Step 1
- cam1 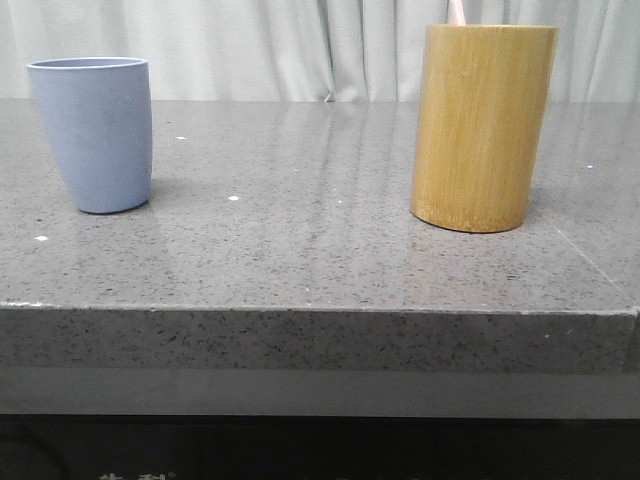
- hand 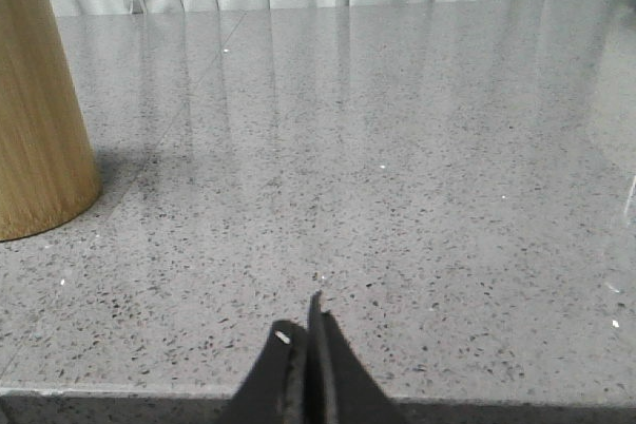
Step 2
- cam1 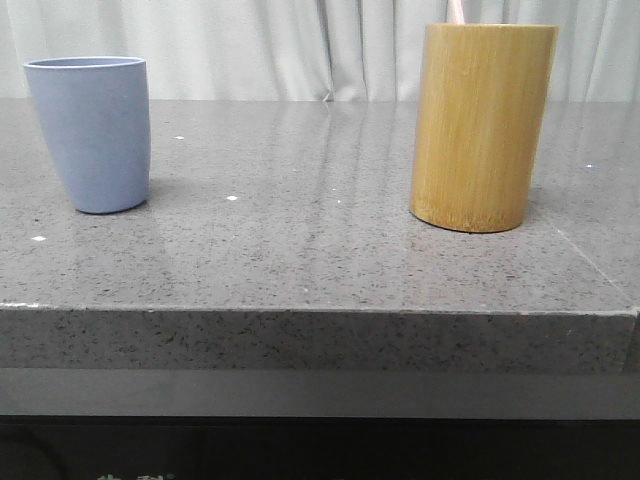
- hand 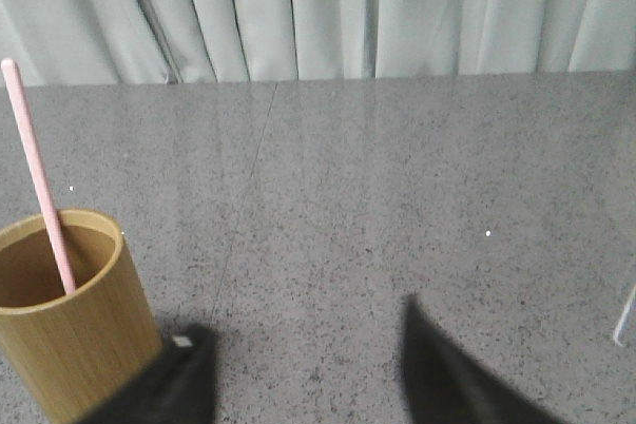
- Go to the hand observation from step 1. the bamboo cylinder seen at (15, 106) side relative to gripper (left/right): left
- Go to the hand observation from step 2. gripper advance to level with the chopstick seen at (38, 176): 0.184 m
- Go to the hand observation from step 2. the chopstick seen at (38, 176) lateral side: left
